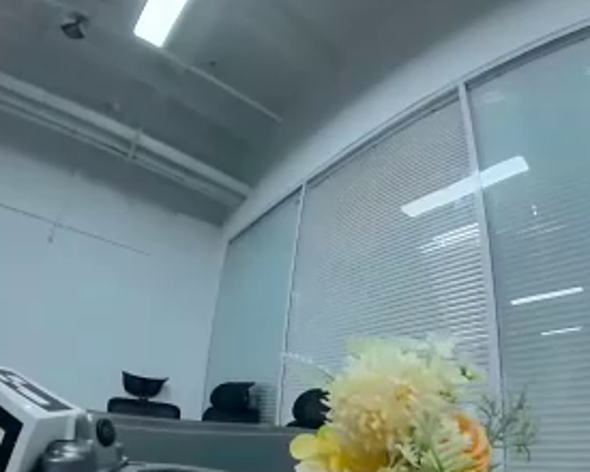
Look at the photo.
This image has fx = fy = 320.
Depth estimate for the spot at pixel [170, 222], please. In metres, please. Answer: 2.84
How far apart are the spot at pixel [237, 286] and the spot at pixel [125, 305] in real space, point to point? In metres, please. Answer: 0.86
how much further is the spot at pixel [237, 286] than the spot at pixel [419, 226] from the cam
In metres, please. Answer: 1.17
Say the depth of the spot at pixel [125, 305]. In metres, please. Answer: 2.37
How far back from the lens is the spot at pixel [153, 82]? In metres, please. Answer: 2.63
